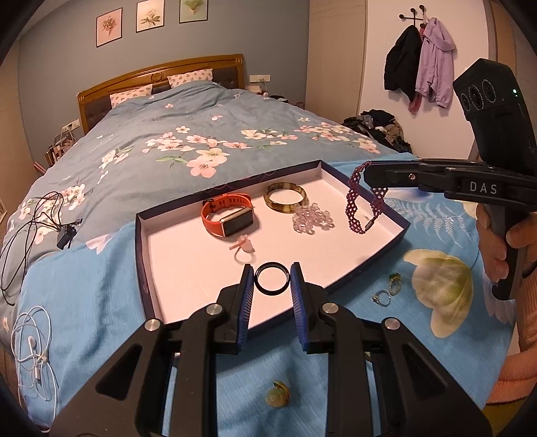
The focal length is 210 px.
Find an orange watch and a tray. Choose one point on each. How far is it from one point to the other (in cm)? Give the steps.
Orange watch: at (241, 219), depth ≈ 23.8 cm
Tray: at (183, 264), depth ≈ 20.7 cm
Offset in the image plane ≈ 7.8 cm
Depth offset = 23.8 − 20.7 = 3.1 cm
Total distance = √(offset in the image plane² + depth offset²) = √(7.8² + 3.1²) = 8.4 cm
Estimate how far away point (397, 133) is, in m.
1.368
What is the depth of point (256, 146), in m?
0.654
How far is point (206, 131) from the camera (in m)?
0.775
